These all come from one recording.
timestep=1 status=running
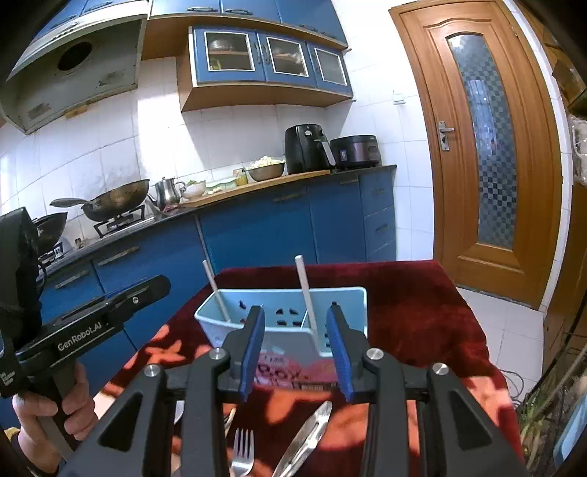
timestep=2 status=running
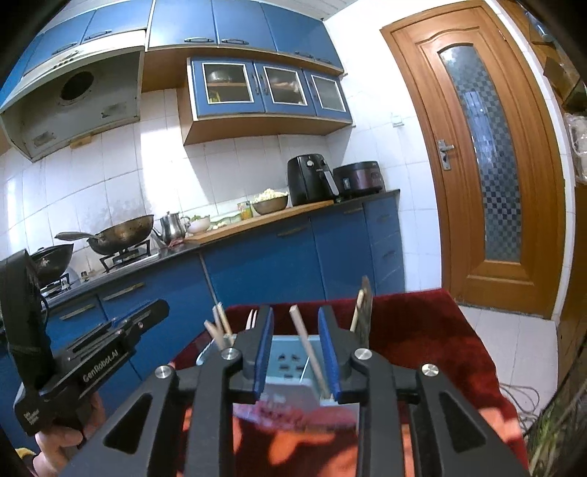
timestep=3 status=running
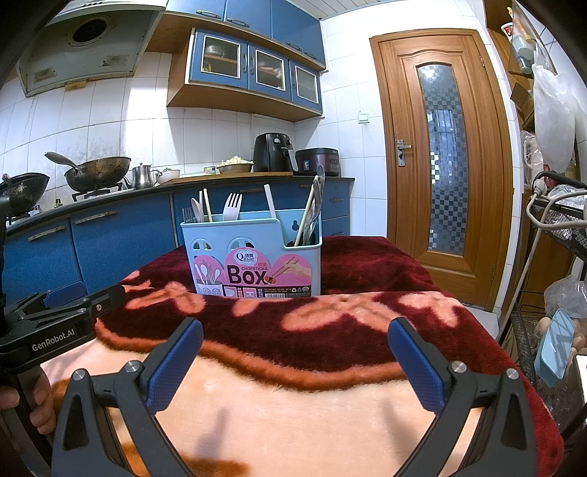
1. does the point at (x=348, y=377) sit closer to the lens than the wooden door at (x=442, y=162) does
Yep
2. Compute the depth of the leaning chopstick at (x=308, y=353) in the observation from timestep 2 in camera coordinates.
229 millimetres
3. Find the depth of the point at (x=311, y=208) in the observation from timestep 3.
303 millimetres
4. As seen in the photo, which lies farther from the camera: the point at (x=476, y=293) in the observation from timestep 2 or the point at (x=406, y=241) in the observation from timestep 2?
The point at (x=406, y=241) in the observation from timestep 2
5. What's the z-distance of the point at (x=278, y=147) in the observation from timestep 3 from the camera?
1229 millimetres
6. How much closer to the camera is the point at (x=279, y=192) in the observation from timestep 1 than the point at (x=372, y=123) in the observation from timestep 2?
437 millimetres
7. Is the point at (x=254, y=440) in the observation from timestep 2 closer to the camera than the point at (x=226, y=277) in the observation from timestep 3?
Yep
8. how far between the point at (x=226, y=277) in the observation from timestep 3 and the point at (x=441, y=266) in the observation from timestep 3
1435 millimetres
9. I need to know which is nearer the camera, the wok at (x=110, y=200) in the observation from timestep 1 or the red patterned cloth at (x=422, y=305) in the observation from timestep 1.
The red patterned cloth
